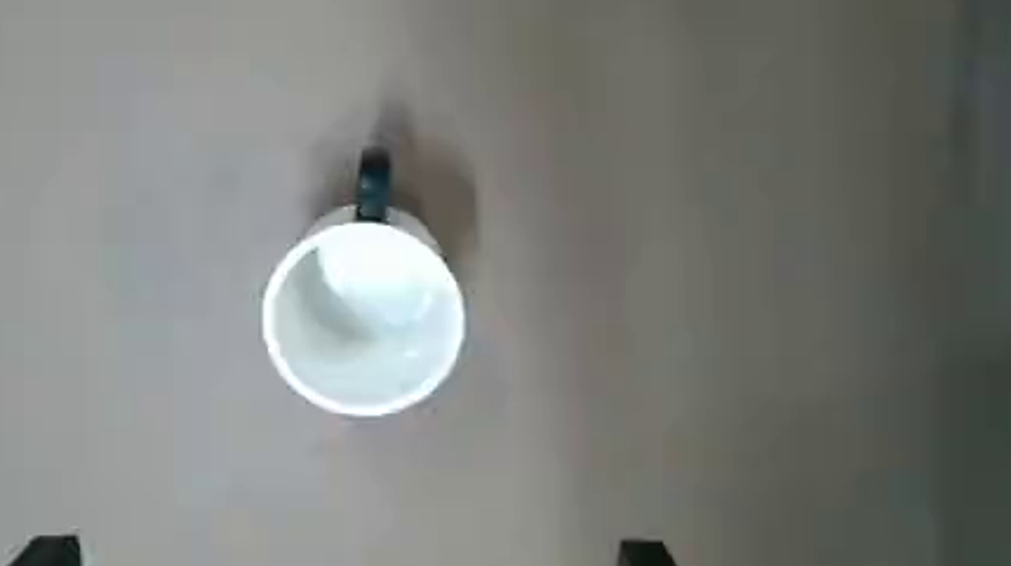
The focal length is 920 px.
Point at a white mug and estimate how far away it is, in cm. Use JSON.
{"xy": [365, 320], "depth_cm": 52.1}
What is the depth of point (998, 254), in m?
0.516
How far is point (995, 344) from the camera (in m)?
0.527
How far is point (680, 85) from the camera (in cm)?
49.3
